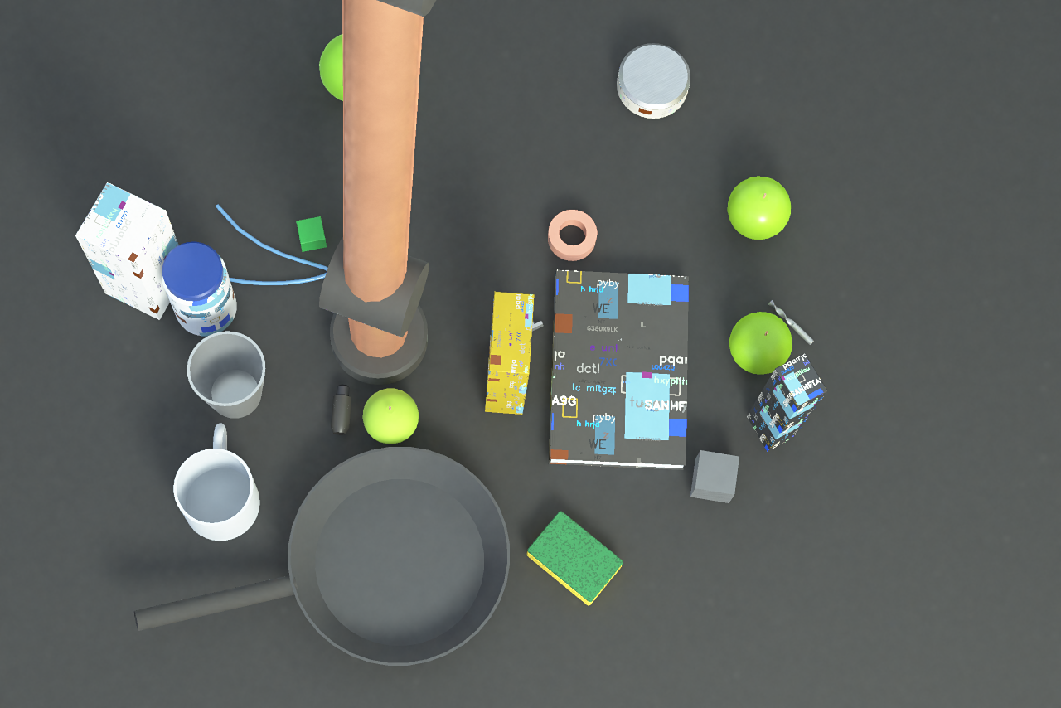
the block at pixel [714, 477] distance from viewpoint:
2.1 metres.
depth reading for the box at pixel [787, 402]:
2.0 metres.
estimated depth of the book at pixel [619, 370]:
2.2 metres.
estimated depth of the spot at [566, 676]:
2.1 metres.
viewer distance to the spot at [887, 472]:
2.2 metres.
